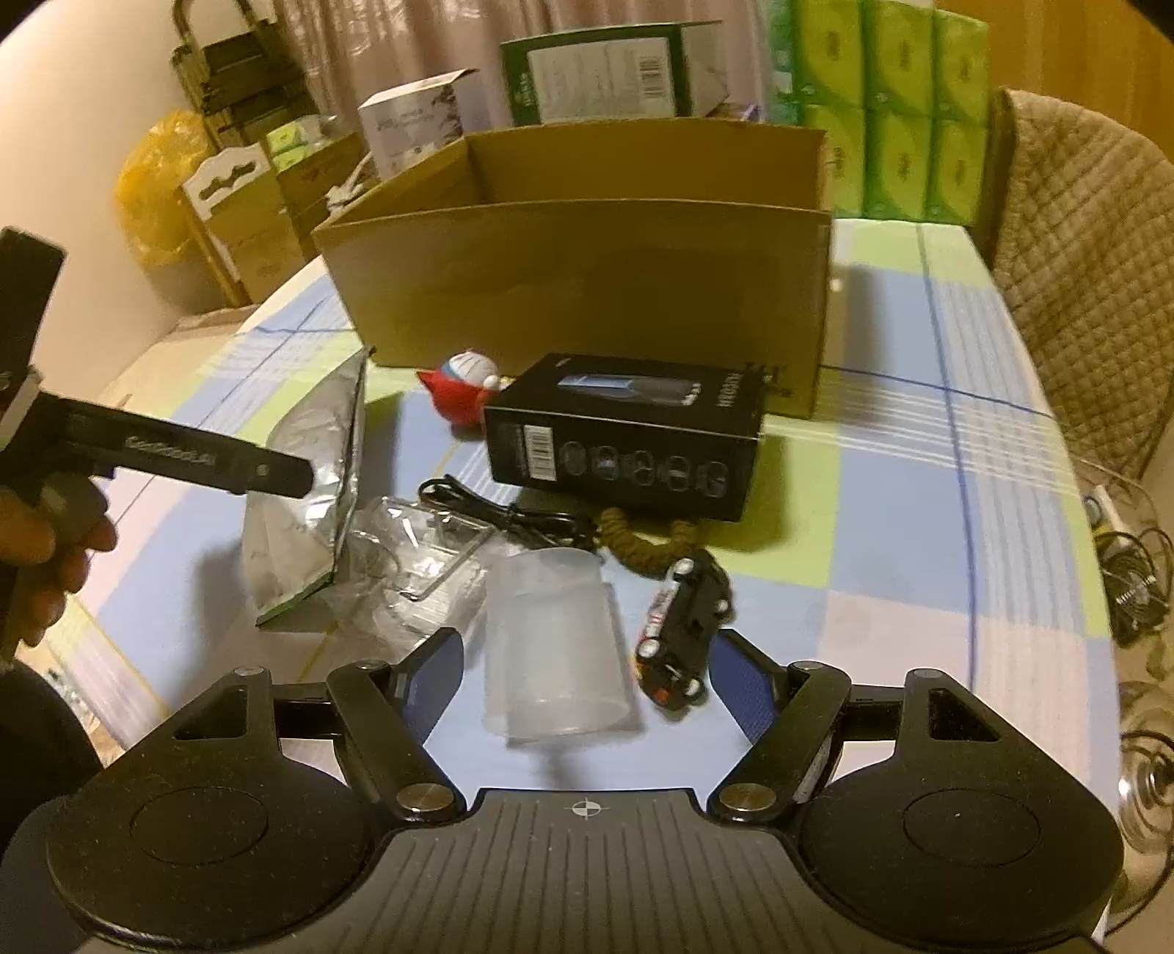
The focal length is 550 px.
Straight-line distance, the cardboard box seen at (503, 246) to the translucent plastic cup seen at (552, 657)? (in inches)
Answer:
8.6
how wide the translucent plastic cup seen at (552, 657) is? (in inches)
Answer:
2.1
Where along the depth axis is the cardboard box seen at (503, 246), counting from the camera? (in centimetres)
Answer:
27.9
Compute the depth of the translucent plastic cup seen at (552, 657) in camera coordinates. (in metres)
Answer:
0.202
